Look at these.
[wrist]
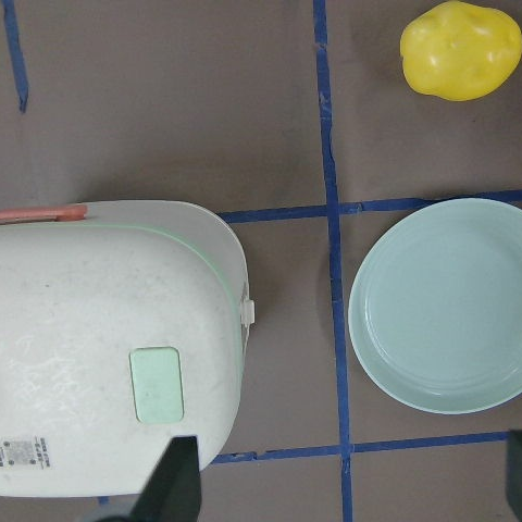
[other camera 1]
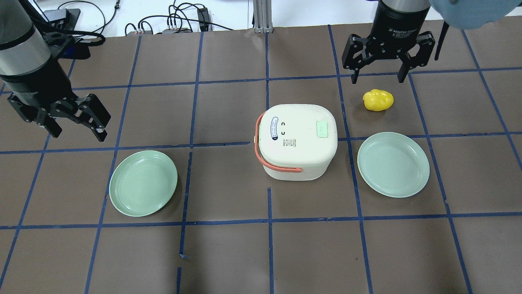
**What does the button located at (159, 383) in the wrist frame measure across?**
2.6 cm

